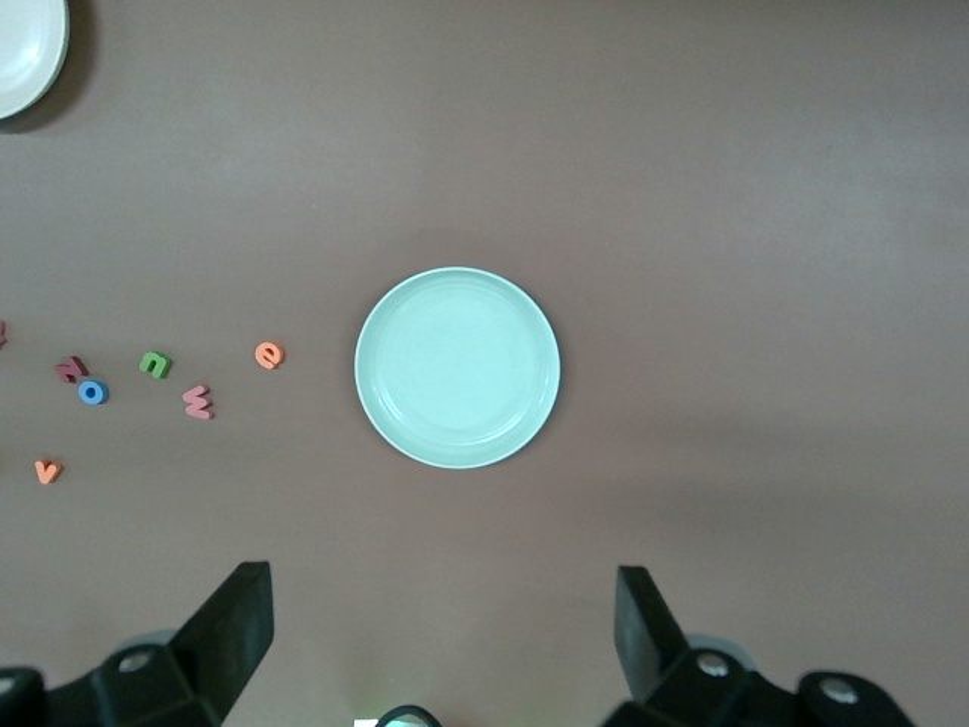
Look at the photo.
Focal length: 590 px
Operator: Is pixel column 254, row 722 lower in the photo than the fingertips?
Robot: yes
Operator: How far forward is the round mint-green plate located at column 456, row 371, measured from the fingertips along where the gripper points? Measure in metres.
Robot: 0.428 metres
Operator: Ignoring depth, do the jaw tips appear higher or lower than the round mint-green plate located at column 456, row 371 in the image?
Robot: lower
